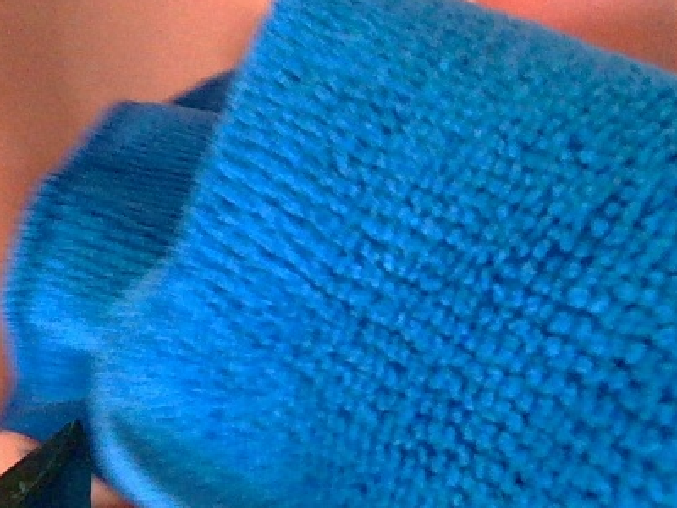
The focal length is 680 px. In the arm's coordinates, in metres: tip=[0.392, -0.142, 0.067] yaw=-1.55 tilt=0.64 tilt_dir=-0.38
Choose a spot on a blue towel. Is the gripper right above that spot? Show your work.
Blue towel: pixel (473, 364)
Where the gripper would land: (355, 437)
Error right in the picture: about 0.001 m
Error up in the picture: about 0.012 m
Picture right, in the arm's axes = (cos(yaw), sin(yaw)) = (cos(-1.55), sin(-1.55)) = (0.021, -1.000)
Picture up, in the arm's axes = (-sin(yaw), cos(yaw)) = (1.000, 0.021)
Move = error right * picture right + error up * picture up = 0.001 * (0.021, -1.000) + 0.012 * (1.000, 0.021) = (0.012, -0.001) m
Target = tip + move = (0.392, -0.142) + (0.012, -0.001) = (0.404, -0.143) m
Distance to move = sqrt(0.012^2 + (-0.001)^2) = 0.012 m
Lined up (within 0.02 m)? 0.012 < 0.02, so yes
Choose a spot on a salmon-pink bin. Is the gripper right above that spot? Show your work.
Salmon-pink bin: pixel (16, 73)
Where the gripper would land: (355, 437)
Error right in the picture: about -0.069 m
Error up in the picture: about 0.103 m
Picture right, in the arm's axes = (cos(yaw), sin(yaw)) = (cos(-1.55), sin(-1.55)) = (0.021, -1.000)
Picture up, in the arm's axes = (-sin(yaw), cos(yaw)) = (1.000, 0.021)
Move = error right * picture right + error up * picture up = -0.069 * (0.021, -1.000) + 0.103 * (1.000, 0.021) = (0.102, 0.071) m
Target = tip + move = (0.392, -0.142) + (0.102, 0.071) = (0.494, -0.071) m
Distance to move = sqrt(0.102^2 + 0.071^2) = 0.124 m
Lined up (within 0.02 m)? 0.124 >= 0.02, so no
